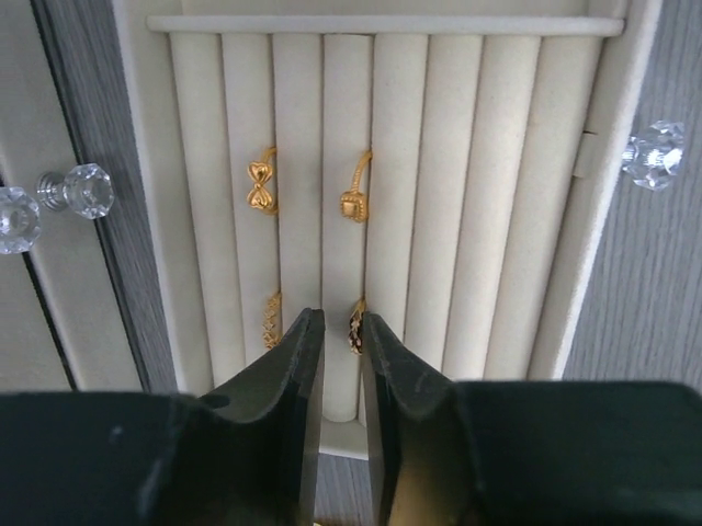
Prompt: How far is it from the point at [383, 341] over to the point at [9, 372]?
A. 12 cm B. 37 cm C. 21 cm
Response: A. 12 cm

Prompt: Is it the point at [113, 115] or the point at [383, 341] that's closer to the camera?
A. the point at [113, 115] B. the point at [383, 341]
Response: B. the point at [383, 341]

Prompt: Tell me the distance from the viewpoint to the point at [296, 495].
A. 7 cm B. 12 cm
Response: A. 7 cm

